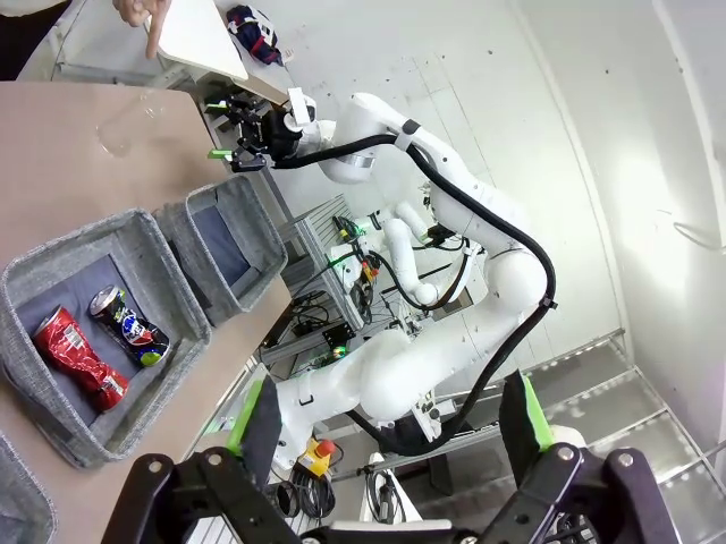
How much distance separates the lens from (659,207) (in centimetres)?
221.8

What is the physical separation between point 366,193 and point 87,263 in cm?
312.6

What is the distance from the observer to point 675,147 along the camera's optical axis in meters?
1.754

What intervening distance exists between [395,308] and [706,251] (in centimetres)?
198.1

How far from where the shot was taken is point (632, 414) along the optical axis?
284.8 centimetres

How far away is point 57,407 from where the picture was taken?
28.8cm

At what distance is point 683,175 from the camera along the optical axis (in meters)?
1.785

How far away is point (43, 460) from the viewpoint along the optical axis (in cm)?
29.9

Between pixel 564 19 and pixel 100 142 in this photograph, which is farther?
pixel 564 19

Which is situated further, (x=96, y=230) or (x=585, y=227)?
(x=585, y=227)

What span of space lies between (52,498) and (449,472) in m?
3.314

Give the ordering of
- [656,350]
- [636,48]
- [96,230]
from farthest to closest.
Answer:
[656,350], [636,48], [96,230]

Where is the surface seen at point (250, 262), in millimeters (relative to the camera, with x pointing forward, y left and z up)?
(889, 261, 36)

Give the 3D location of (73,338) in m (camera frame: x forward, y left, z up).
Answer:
(0.360, 0.317, -0.064)

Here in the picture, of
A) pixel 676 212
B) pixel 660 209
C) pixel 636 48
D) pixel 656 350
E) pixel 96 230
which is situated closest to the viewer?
pixel 96 230

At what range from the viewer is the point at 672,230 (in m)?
2.153

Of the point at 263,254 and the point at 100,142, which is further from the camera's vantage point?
the point at 263,254

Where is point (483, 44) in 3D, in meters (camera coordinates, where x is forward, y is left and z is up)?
(3.012, -0.990, 1.992)

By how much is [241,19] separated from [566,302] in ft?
11.726

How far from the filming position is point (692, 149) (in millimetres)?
1593

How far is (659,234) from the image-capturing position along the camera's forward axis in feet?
7.717

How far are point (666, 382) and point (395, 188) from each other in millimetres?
3042

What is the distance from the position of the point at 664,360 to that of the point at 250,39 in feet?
13.006
